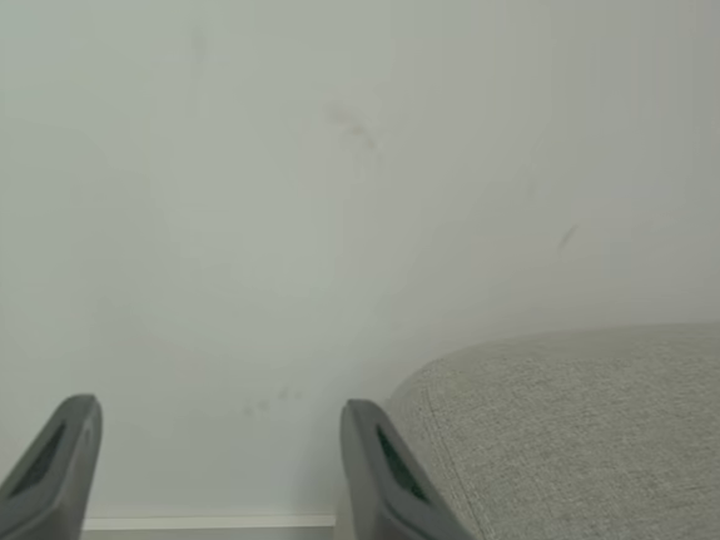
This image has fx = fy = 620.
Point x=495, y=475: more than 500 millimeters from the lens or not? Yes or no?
No.
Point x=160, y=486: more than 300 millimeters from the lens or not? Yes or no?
Yes.
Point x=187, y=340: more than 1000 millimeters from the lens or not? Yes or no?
No.
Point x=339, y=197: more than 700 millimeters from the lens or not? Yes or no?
No.
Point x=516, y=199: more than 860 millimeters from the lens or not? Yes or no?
No.
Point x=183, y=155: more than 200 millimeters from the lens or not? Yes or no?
Yes.
